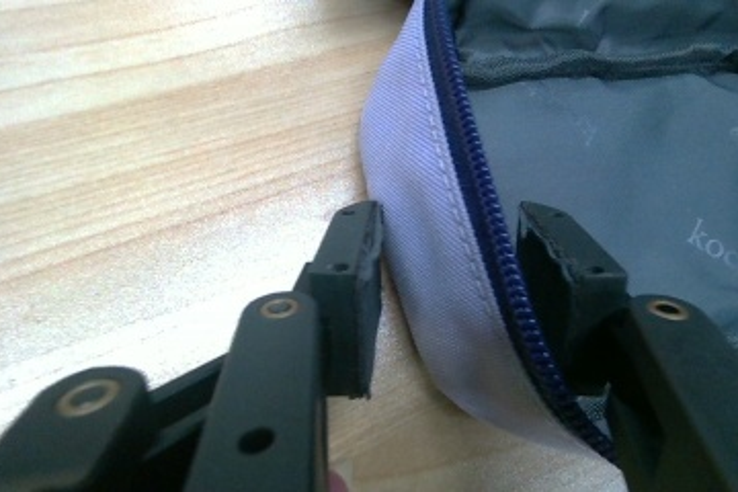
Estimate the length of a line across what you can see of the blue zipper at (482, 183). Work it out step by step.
Real size ≈ 7.1 cm
Edges: (424, 31), (578, 435)
Size in pixels = √((578 - 424)² + (435 - 31)²) = 432 px
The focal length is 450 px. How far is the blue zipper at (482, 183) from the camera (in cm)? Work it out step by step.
Distance from the camera = focal length × real size / size in pixels = 450 × 7.1 / 432 = 7.4 cm
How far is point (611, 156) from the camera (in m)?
0.124
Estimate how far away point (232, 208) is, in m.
0.107
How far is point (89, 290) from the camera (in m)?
0.094
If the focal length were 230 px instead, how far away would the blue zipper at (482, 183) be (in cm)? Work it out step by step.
Distance from the camera = focal length × real size / size in pixels = 230 × 7.1 / 432 = 3.8 cm
